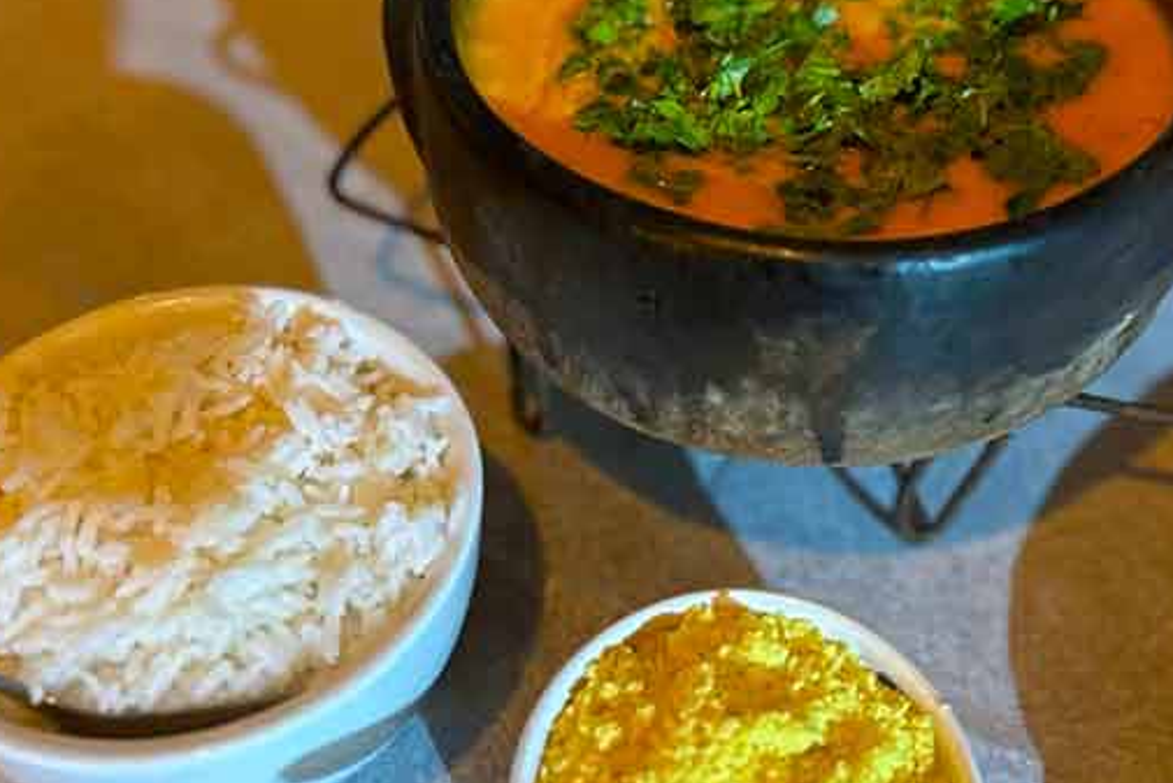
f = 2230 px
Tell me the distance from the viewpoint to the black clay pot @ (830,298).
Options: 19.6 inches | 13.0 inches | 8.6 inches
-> 19.6 inches
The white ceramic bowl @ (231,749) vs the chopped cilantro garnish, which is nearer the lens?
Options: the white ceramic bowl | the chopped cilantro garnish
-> the white ceramic bowl
